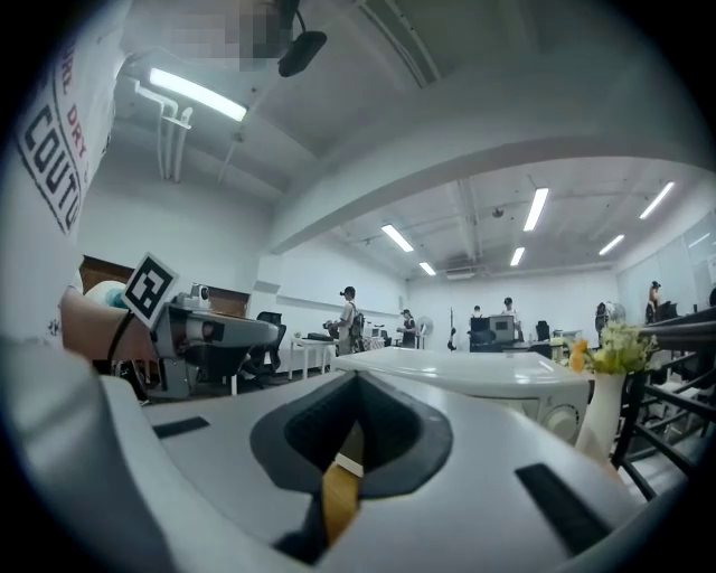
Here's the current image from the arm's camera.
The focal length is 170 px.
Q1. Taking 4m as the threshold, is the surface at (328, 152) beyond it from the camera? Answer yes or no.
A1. no

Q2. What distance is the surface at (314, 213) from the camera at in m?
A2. 1.79m

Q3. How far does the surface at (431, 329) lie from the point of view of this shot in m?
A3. 5.53m

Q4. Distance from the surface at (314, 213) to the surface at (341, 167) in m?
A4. 0.61m

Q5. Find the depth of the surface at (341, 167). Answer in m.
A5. 1.66m

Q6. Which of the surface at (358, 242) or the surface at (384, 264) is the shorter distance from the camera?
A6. the surface at (358, 242)

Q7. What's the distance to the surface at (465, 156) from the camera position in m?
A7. 0.84m

